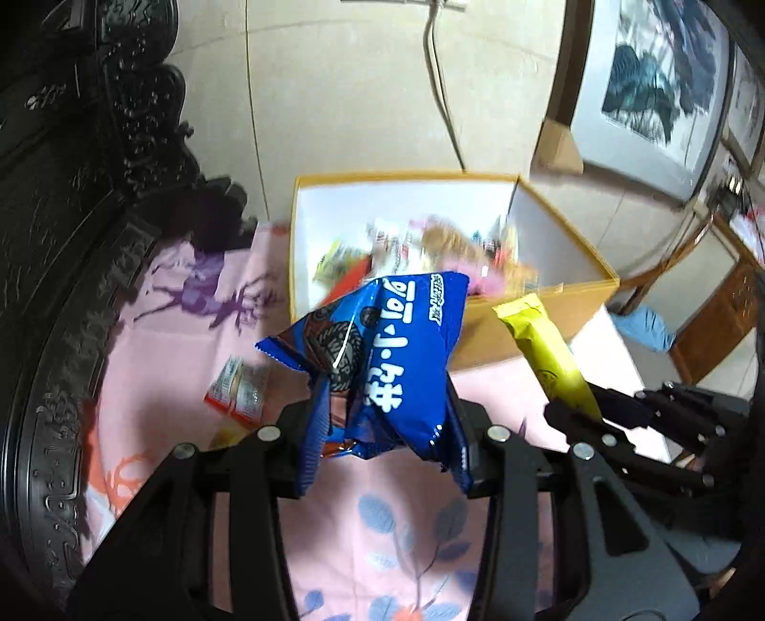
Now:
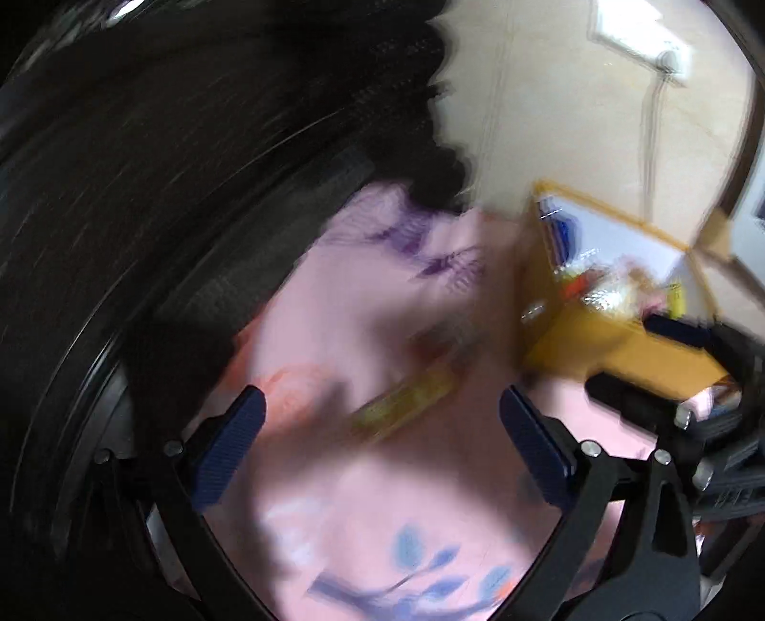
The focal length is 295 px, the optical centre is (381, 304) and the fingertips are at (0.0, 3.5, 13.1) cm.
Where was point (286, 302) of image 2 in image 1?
[106, 399]
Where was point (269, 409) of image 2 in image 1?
[122, 500]
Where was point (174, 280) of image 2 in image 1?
[20, 407]
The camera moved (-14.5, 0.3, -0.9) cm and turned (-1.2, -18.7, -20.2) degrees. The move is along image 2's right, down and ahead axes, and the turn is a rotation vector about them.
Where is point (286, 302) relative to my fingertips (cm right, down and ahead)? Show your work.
In image 1: (106, 399)
Lens distortion: too large to triangulate
Depth ≈ 32.3 cm
Right of the camera ≈ -10.9 cm
Down from the camera ≈ -0.2 cm
Offset = (right, down, depth) − fingertips = (-10.9, -0.2, 32.3) − (0.0, 3.5, 13.1) = (-10.9, -3.7, 19.2) cm
Would closing now pinch that exact spot? no
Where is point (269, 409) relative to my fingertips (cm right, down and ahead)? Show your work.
In image 1: (122, 500)
Lens distortion: too large to triangulate
Depth ≈ 24.8 cm
Right of the camera ≈ -10.5 cm
Down from the camera ≈ 9.8 cm
Offset = (right, down, depth) − fingertips = (-10.5, 9.8, 24.8) − (0.0, 3.5, 13.1) = (-10.5, 6.3, 11.7) cm
Would closing now pinch that exact spot? no
